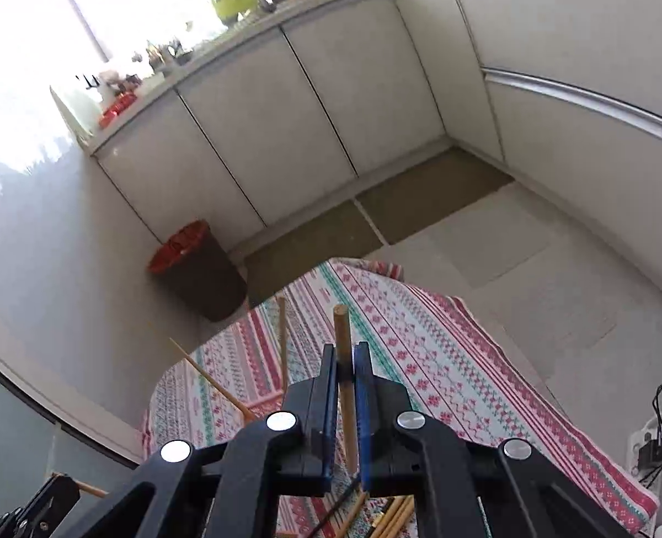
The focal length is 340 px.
Quick one: depth of the surface at [210, 351]? Use millimeters.
Answer:
631
Between the surface at [210, 351] and the surface at [431, 198], how far is it? Use millimeters.
Answer:
860
what depth is the surface at [482, 89] at
Use millimeters.
Answer:
798
i need the depth for the surface at [328, 457]
Use millimeters.
Answer:
67
